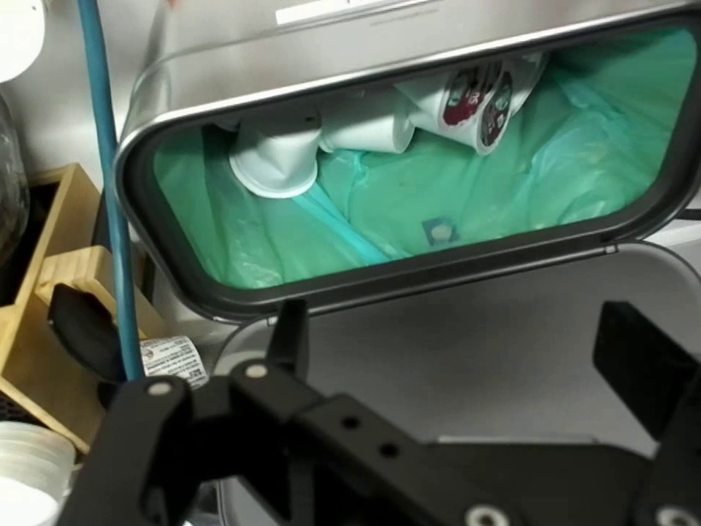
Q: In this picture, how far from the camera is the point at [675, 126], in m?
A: about 0.232 m
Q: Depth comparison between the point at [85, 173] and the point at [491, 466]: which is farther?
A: the point at [85, 173]
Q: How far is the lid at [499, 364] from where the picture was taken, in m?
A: about 0.240 m
